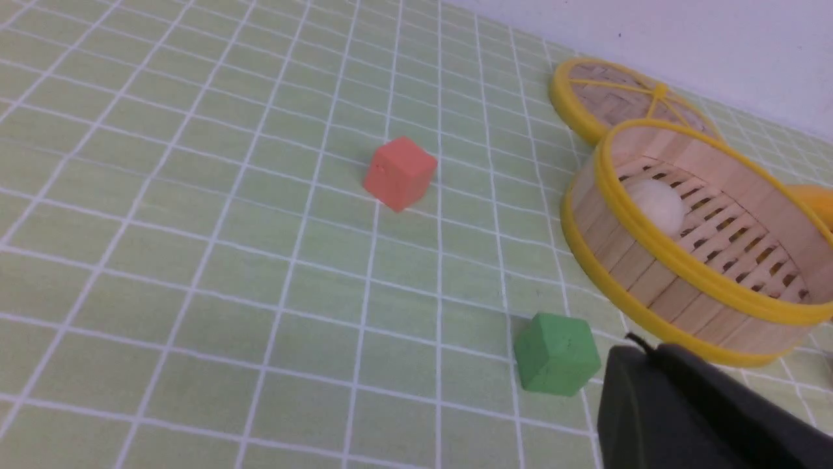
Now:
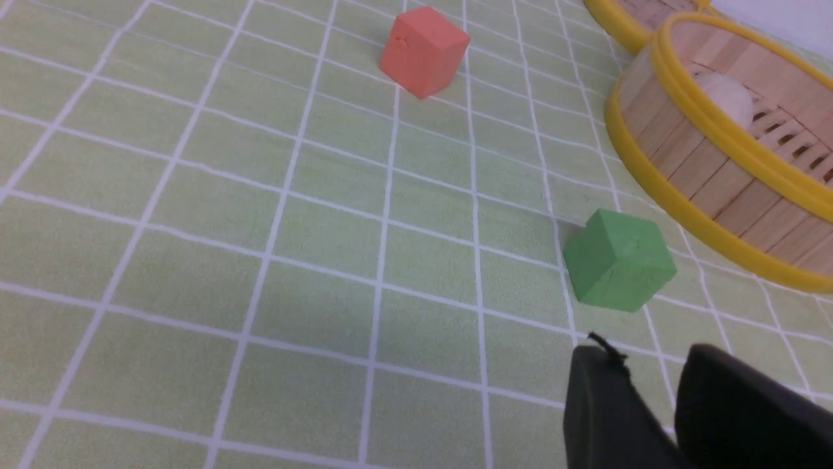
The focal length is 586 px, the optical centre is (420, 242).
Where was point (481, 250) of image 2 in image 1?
[443, 348]
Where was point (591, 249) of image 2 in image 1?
[532, 346]
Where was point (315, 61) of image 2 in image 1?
[309, 187]
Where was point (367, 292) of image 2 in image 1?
[344, 393]
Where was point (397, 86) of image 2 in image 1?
[377, 202]
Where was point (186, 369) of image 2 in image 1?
[201, 467]
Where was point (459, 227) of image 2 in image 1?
[425, 329]
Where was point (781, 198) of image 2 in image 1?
[701, 293]
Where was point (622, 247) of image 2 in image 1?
[555, 347]
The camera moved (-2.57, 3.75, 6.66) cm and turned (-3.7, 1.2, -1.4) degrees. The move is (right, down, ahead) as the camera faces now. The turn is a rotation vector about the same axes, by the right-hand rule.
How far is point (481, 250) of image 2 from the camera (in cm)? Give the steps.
Match in image 1: (443, 348)
Lens distortion: small
Without the rotation = (443, 348) rotated by (3.7, -1.2, 1.4) degrees = (428, 310)
Disparity in y = 310 - 250 = 60 px
Pixels from centre = 310 - 242 = 68 px
Depth = (focal length * move down - pixels from centre * move ahead) / disparity = (586 * 3.75 - 68 * 6.66) / 60 = (2197.5 - 452.88) / 60 = 1744.62 / 60 = 29.1 cm
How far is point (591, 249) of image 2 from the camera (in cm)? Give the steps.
Match in image 1: (532, 346)
Lens distortion: small
Without the rotation = (532, 346) rotated by (3.7, -1.2, 1.4) degrees = (516, 310)
Disparity in x = 516 - 591 = -75 px
Pixels from centre = 516 - 420 = 96 px
Depth = (focal length * move right - pixels from centre * move ahead) / disparity = (586 * (-2.57) - 96 * 6.66) / (-75) = (-1506.02 - 639.36) / (-75) = -2145.38 / (-75) = 28.6 cm
